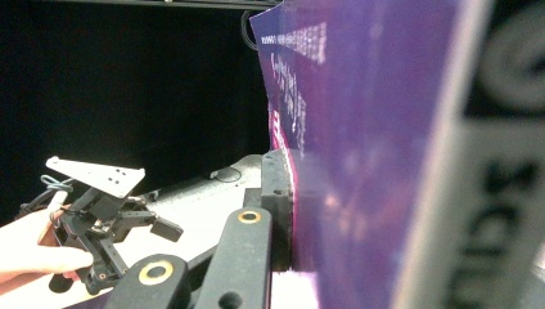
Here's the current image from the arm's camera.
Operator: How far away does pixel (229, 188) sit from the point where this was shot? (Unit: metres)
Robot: 1.710m
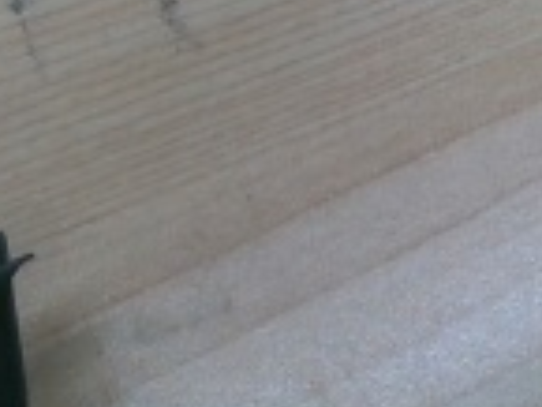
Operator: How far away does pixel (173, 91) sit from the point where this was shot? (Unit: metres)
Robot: 0.120m
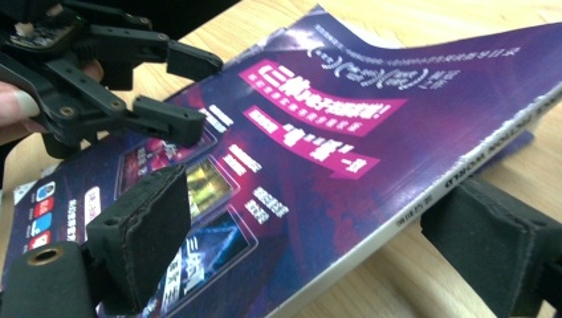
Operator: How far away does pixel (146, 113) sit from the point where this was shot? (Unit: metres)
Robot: 0.164m
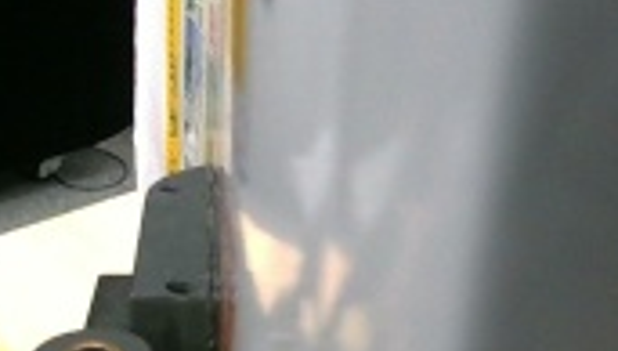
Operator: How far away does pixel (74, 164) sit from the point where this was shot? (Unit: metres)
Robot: 1.762m
